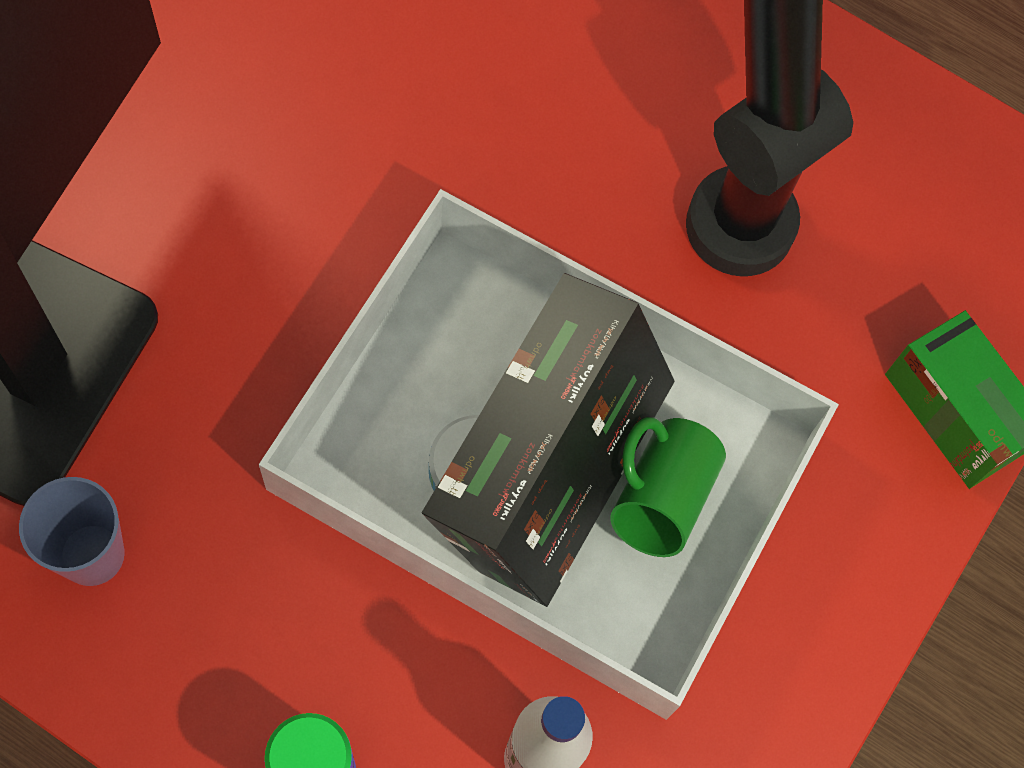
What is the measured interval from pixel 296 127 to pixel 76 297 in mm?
265

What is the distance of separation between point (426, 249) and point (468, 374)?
12.6 cm

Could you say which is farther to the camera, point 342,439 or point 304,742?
point 342,439

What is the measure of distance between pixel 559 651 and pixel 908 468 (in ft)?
1.202

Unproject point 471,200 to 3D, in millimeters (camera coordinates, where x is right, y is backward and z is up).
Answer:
(-38, -1537, 174)

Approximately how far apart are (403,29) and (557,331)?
448mm

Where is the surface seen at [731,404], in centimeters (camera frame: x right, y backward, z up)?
(20.0, -147.9, -1.9)

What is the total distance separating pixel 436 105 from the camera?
157.0 cm

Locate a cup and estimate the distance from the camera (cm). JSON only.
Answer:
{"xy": [73, 530], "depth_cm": 139.8}

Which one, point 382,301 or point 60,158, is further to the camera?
point 382,301

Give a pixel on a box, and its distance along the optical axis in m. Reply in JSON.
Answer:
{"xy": [963, 397], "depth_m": 1.414}

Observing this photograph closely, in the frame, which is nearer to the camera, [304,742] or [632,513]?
[304,742]

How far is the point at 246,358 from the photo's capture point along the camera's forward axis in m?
1.470

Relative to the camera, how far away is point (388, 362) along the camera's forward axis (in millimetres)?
1473

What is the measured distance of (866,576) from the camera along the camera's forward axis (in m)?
1.434

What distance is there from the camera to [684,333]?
4.708 ft

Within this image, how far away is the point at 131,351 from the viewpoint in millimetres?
1455

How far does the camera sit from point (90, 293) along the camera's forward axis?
147.2 cm

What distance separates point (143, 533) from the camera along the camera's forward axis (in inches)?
55.47
